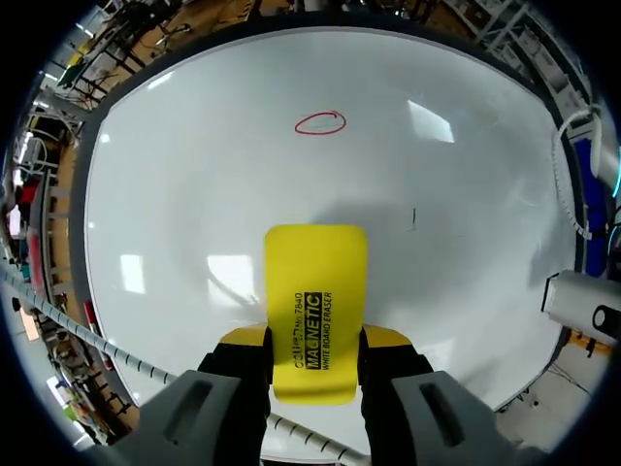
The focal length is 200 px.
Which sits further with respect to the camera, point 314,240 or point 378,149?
point 378,149

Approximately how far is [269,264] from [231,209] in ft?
0.286

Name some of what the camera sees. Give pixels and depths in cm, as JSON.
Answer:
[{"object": "eraser", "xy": [315, 306], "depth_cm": 8.9}]

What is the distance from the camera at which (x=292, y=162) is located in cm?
15.2

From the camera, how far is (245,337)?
0.271 feet

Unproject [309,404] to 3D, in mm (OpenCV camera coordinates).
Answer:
(-4, 92, 86)

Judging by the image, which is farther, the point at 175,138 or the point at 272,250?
the point at 175,138

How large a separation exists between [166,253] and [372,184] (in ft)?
0.640

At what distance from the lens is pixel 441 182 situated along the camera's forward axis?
0.487ft

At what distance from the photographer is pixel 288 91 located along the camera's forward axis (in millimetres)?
151

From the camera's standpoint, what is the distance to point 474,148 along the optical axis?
0.146m

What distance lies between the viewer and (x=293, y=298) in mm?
89

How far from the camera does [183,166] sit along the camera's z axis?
0.511 ft

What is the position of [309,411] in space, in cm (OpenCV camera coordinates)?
(-0.7, 18.1, 15.7)

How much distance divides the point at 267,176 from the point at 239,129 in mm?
55

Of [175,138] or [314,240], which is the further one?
[175,138]

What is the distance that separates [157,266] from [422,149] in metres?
0.272

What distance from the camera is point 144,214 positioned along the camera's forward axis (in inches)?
6.23
